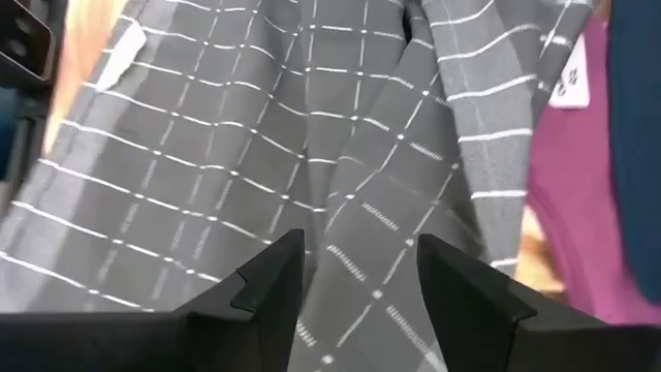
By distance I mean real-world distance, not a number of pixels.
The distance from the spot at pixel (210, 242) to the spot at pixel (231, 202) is 29 mm.
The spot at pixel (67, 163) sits 224 mm from the camera.
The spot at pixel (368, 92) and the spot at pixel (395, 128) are 36 mm apart.
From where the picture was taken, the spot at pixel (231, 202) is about 218 mm away.
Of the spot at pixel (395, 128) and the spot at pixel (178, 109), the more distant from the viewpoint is the spot at pixel (178, 109).
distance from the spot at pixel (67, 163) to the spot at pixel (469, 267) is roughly 259 mm
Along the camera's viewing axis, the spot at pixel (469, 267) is 79 mm out.
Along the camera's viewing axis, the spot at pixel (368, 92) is 216 mm out.
